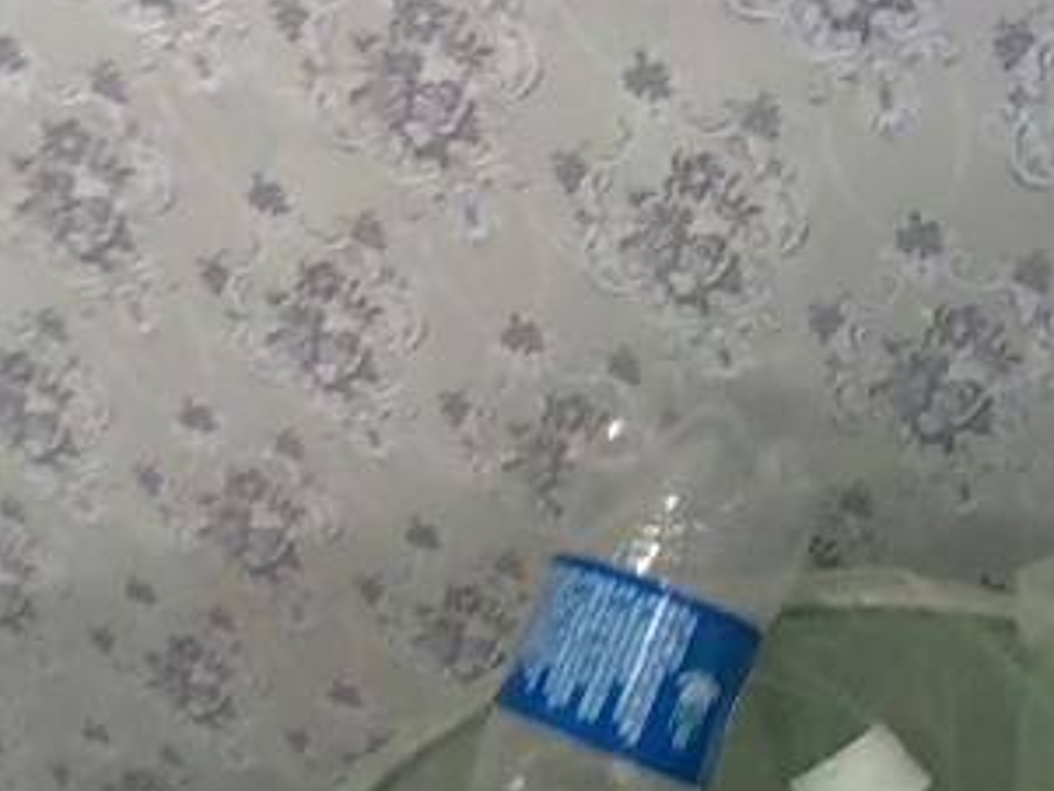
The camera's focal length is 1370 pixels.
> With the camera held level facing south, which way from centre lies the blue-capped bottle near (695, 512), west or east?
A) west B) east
A
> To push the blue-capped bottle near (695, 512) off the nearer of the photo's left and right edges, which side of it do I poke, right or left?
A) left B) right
A
